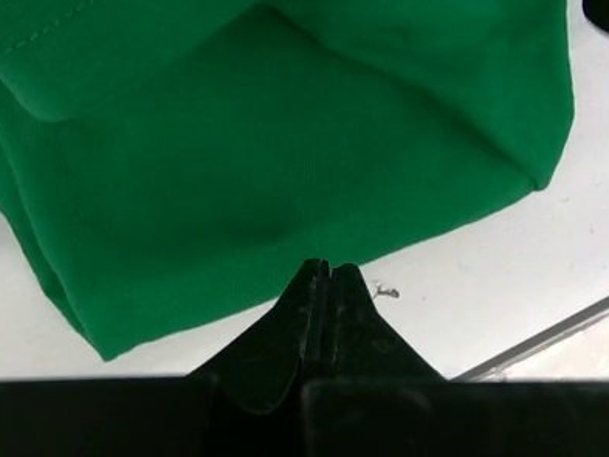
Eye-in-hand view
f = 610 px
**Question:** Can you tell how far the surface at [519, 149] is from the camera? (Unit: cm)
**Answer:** 18.2 cm, roughly.

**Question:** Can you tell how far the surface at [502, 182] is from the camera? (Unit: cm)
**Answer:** 18.8 cm, roughly.

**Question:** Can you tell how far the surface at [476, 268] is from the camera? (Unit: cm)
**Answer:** 25.1 cm, roughly.

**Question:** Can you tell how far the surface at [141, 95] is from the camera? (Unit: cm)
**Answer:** 14.6 cm, roughly.

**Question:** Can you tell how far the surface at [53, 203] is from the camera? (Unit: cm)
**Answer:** 15.4 cm, roughly.

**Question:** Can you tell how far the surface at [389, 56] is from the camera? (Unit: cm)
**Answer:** 15.3 cm, roughly.

